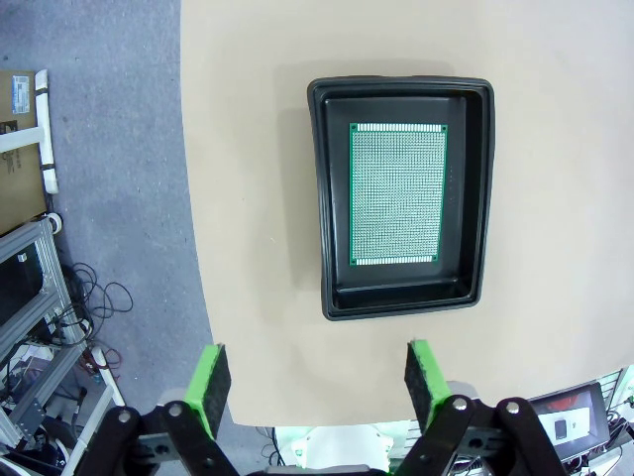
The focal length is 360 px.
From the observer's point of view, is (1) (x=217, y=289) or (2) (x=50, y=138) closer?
(1) (x=217, y=289)

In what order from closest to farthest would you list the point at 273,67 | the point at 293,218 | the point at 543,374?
the point at 273,67
the point at 293,218
the point at 543,374

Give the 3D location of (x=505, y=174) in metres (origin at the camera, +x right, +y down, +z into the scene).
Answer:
(0.166, -0.061, 0.281)

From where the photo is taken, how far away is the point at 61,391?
1.529 m

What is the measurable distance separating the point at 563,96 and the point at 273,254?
1.000 feet

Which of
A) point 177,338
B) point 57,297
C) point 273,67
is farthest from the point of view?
point 177,338

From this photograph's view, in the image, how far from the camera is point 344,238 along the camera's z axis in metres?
0.297

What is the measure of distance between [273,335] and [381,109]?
22.7cm

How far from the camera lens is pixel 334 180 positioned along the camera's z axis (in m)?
0.277

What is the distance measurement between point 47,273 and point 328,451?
121.4cm

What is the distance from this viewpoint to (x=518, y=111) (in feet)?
0.852

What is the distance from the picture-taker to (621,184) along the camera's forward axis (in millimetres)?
283

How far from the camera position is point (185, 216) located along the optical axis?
119.8 cm

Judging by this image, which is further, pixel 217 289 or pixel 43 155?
pixel 43 155

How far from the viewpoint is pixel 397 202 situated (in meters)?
0.287

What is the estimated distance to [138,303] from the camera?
4.379 feet

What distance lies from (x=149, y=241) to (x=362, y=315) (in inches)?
45.33

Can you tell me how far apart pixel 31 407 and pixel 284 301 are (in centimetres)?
122.0

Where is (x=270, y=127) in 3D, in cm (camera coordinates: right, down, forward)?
(-3.6, -8.9, 26.5)

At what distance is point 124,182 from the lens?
1.146 meters

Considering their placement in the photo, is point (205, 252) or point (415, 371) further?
point (205, 252)

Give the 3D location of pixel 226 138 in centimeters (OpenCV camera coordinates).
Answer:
(-7.2, -8.2, 26.7)

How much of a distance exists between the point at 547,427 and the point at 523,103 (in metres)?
0.643
